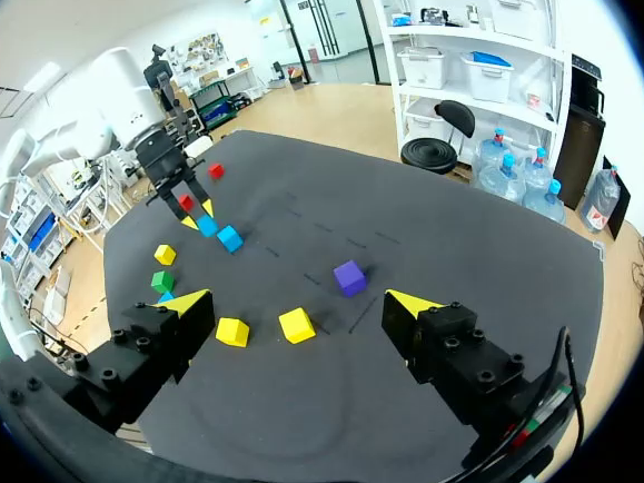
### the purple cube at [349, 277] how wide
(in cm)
3.2 cm wide.

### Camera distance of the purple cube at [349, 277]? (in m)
It's roughly 0.272 m from the lens.

